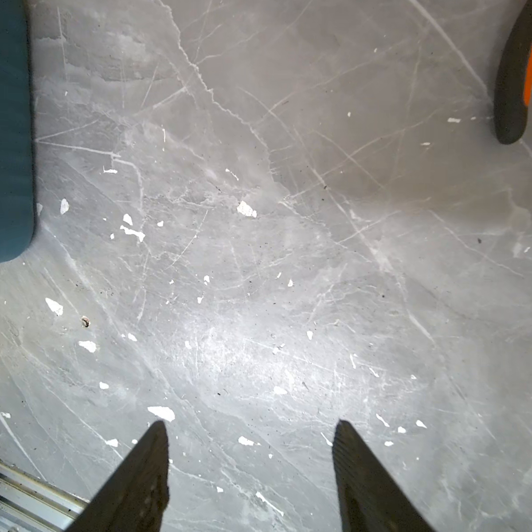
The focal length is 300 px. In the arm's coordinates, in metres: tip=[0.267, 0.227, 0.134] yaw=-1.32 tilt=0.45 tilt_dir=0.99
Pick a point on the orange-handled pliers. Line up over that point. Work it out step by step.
Orange-handled pliers: at (514, 82)
Going straight down, the gripper lands at: (300, 319)
Offset right in the picture ≈ 0.104 m
Offset up in the picture ≈ 0.131 m
Picture right, in the arm's axes = (cos(yaw), sin(yaw)) = (cos(-1.32), sin(-1.32)) = (0.248, -0.969)
Picture up, in the arm's axes = (-sin(yaw), cos(yaw)) = (0.969, 0.248)
Move = offset right × picture right + offset up × picture up = 0.104 × (0.248, -0.969) + 0.131 × (0.969, 0.248) = (0.153, -0.068) m
New position = tip + move = (0.267, 0.227) + (0.153, -0.068) = (0.420, 0.159) m
Length of the move = √(0.153² + (-0.068)²) = 0.167 m
Lined up already (within 0.02 m)? 0.167 ≥ 0.02, so no
